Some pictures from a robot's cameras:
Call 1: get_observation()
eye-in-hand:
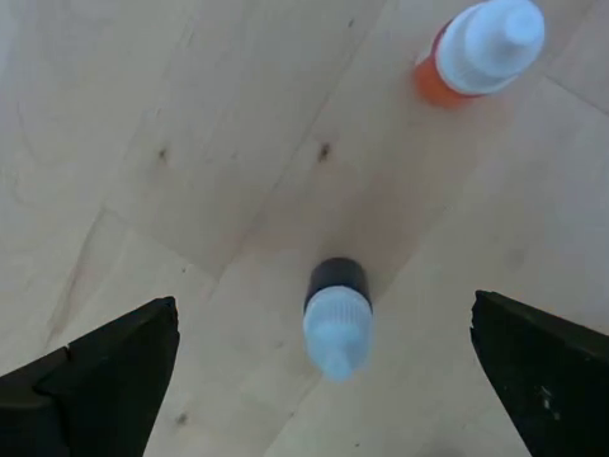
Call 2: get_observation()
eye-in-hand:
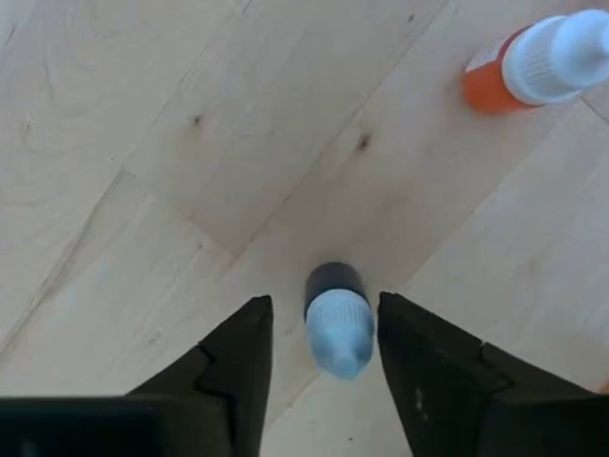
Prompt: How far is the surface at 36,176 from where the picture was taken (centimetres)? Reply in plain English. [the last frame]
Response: About 12.8 cm from the camera.

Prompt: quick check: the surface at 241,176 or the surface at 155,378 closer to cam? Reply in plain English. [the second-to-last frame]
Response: the surface at 155,378

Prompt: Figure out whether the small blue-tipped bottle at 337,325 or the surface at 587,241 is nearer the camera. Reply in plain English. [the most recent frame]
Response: Looks like the small blue-tipped bottle at 337,325.

